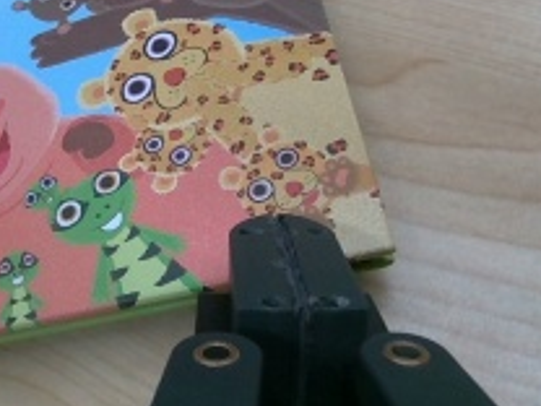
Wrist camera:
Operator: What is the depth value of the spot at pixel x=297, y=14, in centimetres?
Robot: 14.6 cm
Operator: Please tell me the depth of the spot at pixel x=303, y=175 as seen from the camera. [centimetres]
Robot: 11.4 cm
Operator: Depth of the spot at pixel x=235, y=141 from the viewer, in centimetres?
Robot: 12.3 cm
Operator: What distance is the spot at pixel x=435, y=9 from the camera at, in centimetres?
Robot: 15.7 cm
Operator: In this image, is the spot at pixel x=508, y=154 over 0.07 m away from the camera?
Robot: yes
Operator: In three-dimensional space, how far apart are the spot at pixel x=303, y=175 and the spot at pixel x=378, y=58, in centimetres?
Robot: 5.4 cm
